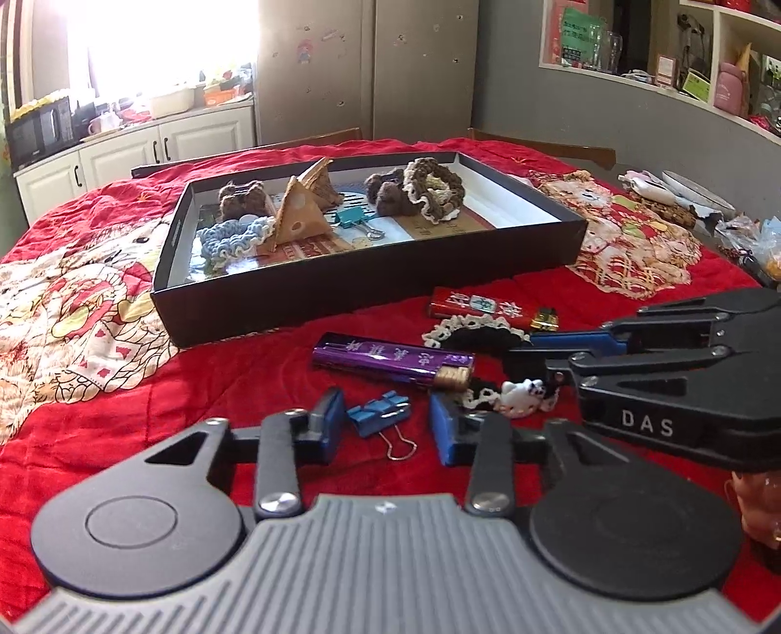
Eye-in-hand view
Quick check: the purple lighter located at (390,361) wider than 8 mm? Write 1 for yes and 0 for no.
1
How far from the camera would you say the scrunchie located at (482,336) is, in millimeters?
Approximately 191 mm
